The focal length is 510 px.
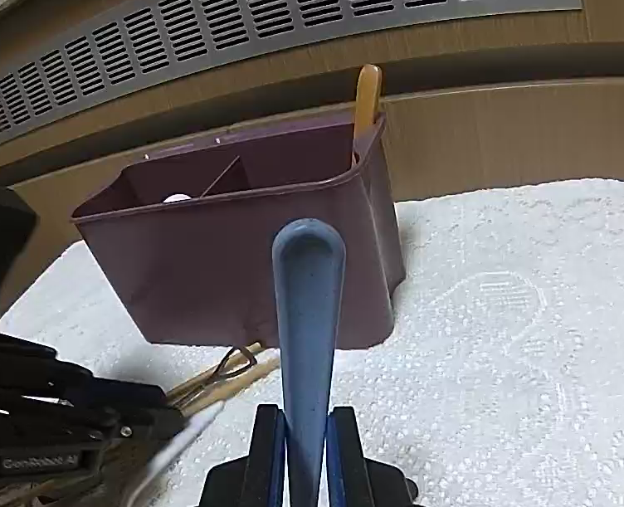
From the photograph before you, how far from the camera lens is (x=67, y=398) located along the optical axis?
22.7 cm

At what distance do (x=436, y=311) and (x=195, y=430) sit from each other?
15.3cm

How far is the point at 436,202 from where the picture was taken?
39.2 cm

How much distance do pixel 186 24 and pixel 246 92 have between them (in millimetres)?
76

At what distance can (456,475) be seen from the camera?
0.198m

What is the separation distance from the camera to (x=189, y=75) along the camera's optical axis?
40.0 centimetres

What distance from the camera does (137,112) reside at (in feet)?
1.417

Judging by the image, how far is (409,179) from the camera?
1.311 ft

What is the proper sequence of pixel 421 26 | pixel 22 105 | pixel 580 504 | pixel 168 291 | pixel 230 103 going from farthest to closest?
pixel 22 105, pixel 230 103, pixel 421 26, pixel 168 291, pixel 580 504

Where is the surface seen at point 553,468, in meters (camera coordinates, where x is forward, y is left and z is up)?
(0.185, -0.103, -0.089)

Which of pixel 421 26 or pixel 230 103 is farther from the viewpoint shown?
pixel 230 103

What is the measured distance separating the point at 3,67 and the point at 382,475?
541mm

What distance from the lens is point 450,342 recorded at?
0.267 meters

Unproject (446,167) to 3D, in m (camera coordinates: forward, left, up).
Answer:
(0.385, -0.105, 0.068)

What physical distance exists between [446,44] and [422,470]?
0.909 feet

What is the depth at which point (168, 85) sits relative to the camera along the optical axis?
1.340 feet

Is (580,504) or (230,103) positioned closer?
(580,504)

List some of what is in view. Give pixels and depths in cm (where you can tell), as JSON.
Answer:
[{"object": "caddy", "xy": [241, 242], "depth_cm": 26.0}, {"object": "white spoon", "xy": [174, 450], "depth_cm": 25.3}, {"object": "blue spoon", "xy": [307, 325]}]
